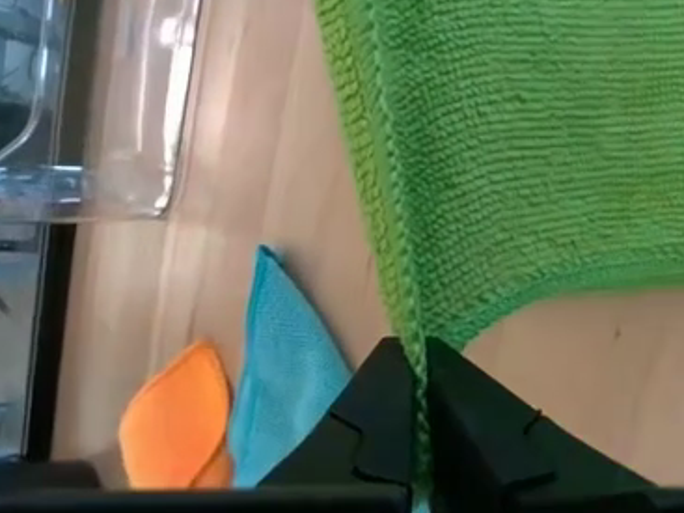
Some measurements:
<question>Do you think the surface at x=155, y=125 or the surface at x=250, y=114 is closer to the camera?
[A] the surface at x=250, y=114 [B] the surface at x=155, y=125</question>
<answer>A</answer>
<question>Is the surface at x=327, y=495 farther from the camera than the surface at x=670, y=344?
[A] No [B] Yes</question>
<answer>A</answer>
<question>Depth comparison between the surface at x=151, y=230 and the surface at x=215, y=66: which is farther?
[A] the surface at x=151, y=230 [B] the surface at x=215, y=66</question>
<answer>A</answer>
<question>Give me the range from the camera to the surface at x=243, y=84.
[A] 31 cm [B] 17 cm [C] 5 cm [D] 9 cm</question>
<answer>A</answer>
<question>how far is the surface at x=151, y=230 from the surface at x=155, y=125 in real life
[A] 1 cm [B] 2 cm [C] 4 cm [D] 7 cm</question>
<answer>D</answer>
